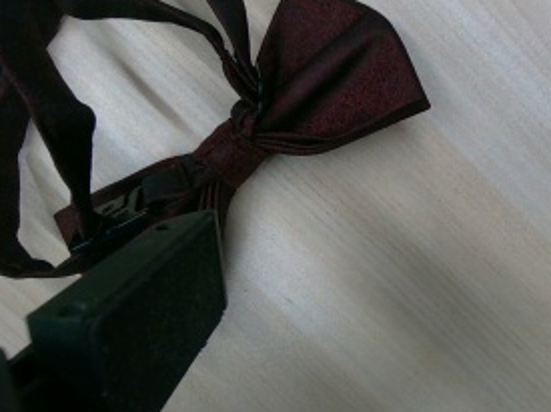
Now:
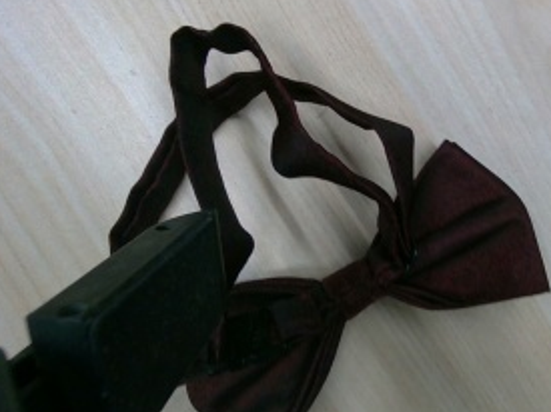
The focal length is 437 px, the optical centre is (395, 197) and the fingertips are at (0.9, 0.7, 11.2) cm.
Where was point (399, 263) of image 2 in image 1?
[253, 103]
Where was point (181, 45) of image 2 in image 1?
out of view
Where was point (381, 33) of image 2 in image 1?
out of view
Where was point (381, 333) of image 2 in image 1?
[281, 198]
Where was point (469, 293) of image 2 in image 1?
[345, 125]
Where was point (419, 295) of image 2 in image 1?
[290, 138]
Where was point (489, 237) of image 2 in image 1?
[355, 61]
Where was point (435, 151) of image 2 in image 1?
out of view
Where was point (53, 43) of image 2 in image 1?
out of view
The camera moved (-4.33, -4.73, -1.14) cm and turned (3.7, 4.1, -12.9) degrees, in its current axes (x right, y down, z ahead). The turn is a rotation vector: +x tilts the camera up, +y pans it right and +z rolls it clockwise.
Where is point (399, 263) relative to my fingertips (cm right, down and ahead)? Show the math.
In image 1: (253, 103)
Lens distortion: small
Corrected for the turn = (253, 103) rotated by (-3.7, -4.1, 12.9) degrees = (242, 97)
Disparity in y = 97 - 263 = -166 px
Pixels from centre = 97 - 197 = -100 px
Depth = (focal length × move down - pixels from centre × move ahead) / disparity = (437 × (-4.73) - (-100) × (-1.14)) / (-166) = (-2067.01 - 114) / (-166) = -2181.01 / (-166) = 13.1 cm
Right of the camera = (x - centre x) × depth / focal length = (399 - 395) × 13.1 / 437 = 0.1 cm
Down from the camera = (y - centre y) × depth / focal length = (263 - 197) × 13.1 / 437 = 2.0 cm
From the fingertips = (right, down, depth) - fingertips = (0.1, 2.0, 13.1) - (0.9, 0.7, 11.2) = (-0.8, 1.3, 1.9) cm
Would the fingertips close on that exact spot? no
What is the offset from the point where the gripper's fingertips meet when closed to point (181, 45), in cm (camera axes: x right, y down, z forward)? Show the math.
In image 1: out of view, so can't triangulate
Depth by eye ≈ 13.9 cm
Right of the camera = (x - centre x) × depth / focal length = (181 - 395) × 13.9 / 437 = -6.8 cm
Down from the camera = (y - centre y) × depth / focal length = (45 - 197) × 13.9 / 437 = -4.8 cm
From the fingertips = (right, down, depth) - fingertips = (-6.8, -4.8, 13.9) - (0.9, 0.7, 11.2) = (-7.7, -5.5, 2.7) cm
Would the fingertips close on that exact spot? no
